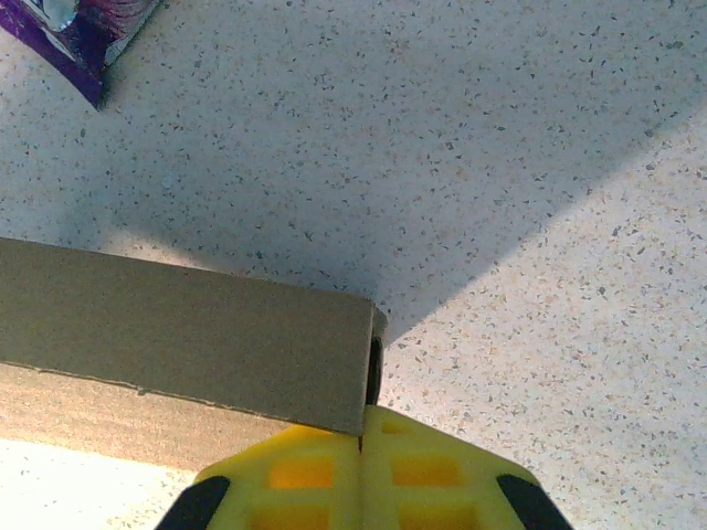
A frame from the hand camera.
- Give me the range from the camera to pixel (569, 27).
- 8.7 in.
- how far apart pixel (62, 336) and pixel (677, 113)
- 10.9 in.
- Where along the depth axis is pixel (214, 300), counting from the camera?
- 4.2 in.
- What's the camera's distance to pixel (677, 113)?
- 8.6 in.
